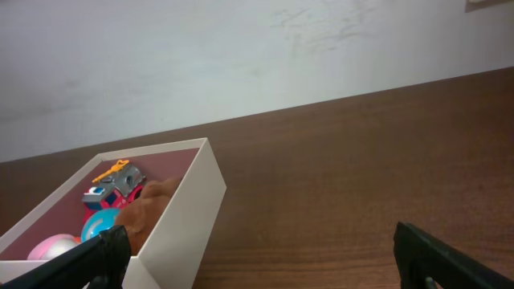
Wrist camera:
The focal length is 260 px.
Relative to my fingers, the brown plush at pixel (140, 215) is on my left.
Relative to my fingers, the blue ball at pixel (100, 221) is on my left.
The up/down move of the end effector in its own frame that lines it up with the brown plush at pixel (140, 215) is 11 centimetres down.
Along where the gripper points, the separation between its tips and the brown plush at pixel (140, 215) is 15 centimetres.
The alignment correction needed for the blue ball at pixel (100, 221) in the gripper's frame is 18 centimetres left and 14 centimetres down.
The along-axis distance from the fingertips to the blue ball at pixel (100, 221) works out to 16 centimetres.
